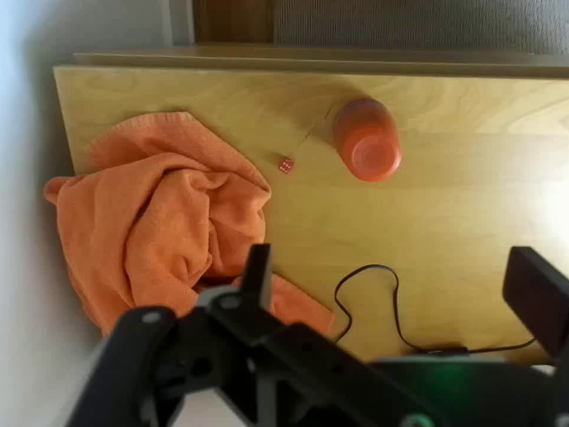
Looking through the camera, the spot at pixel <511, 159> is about 55 cm away.
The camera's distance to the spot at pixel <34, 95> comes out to 60 cm.
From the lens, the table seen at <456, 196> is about 57 cm away.
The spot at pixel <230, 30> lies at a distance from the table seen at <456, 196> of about 91 cm.
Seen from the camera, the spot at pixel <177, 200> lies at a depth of 52 cm.
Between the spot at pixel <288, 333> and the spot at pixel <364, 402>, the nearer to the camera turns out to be the spot at pixel <364, 402>.
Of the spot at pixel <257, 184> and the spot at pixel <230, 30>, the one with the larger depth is the spot at pixel <230, 30>.
